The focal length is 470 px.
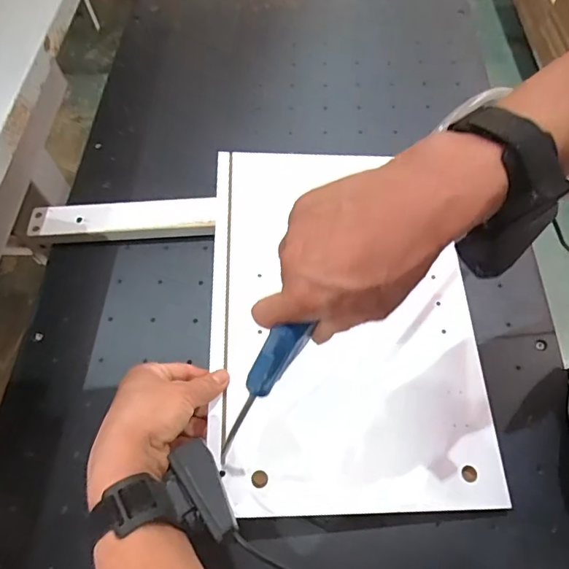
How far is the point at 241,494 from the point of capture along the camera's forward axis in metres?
0.411

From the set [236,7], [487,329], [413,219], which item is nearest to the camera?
[413,219]

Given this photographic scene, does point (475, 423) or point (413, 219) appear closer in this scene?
point (413, 219)

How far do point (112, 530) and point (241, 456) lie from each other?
0.493ft

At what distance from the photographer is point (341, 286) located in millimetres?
280

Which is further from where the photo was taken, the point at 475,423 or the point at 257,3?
the point at 257,3

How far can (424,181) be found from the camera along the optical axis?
10.26 inches

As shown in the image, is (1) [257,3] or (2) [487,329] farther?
(1) [257,3]

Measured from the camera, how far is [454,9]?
797 millimetres

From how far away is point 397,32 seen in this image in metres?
0.787

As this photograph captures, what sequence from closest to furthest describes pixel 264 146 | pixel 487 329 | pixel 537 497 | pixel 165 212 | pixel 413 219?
1. pixel 413 219
2. pixel 537 497
3. pixel 487 329
4. pixel 165 212
5. pixel 264 146

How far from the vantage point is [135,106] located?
28.50 inches

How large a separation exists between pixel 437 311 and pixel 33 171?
2.999 ft

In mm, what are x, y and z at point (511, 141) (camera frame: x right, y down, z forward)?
(123, -77, 256)

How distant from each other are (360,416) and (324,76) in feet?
1.759

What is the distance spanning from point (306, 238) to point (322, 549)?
0.986 feet

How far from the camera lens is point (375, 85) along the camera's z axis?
2.376 ft

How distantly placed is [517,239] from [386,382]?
8.38 inches

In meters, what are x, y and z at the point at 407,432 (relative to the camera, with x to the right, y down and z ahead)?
(0.116, 0.140, 0.446)

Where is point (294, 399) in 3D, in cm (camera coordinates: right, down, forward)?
(0.9, 10.9, 44.9)

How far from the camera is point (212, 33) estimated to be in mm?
834

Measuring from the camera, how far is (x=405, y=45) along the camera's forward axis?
763 mm

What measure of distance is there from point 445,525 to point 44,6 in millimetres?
914
